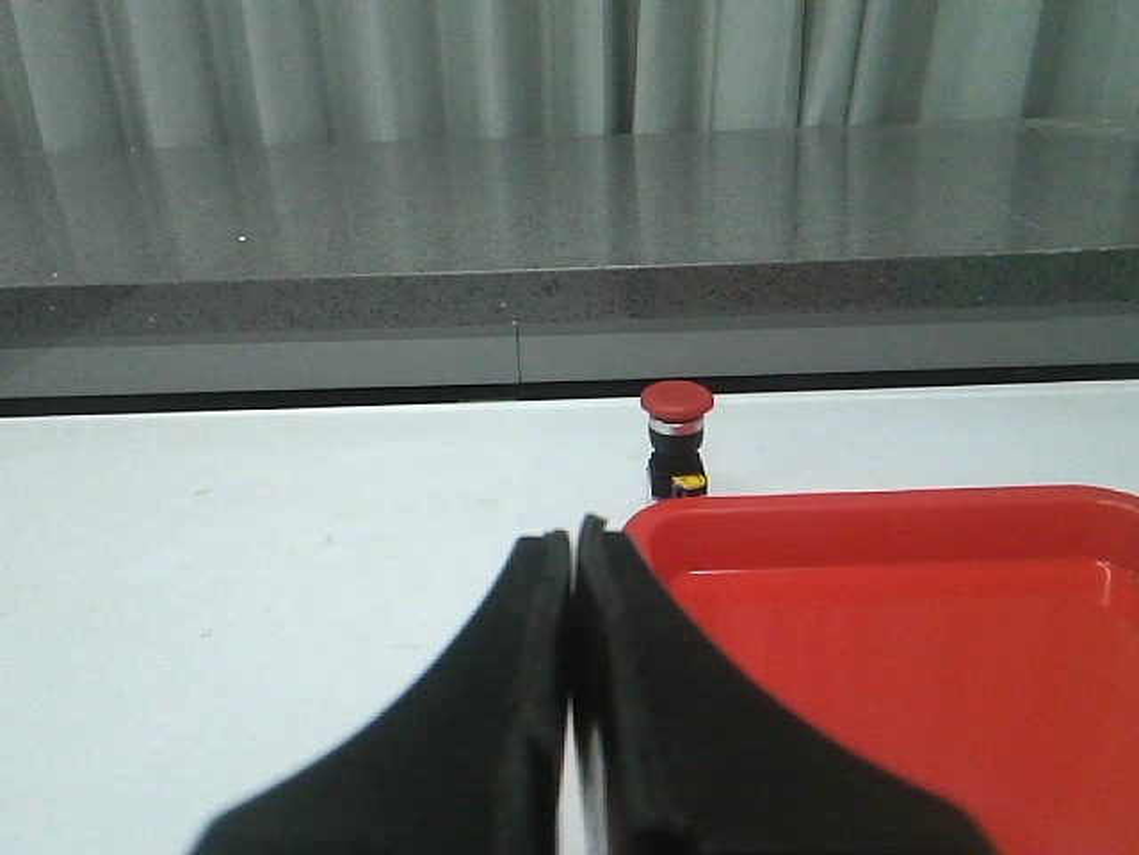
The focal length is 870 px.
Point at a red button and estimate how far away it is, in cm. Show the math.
Location: (673, 401)
Edges: (641, 401), (712, 401)
Span in the image = 712 - 641 = 71 px
Actual span ≈ 3.7 cm
Depth = focal length * actual span / span in the image = 870 * 3.7 / 71 = 45.3 cm
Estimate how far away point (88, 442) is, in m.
0.600
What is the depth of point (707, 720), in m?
0.071
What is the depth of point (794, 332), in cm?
62.3
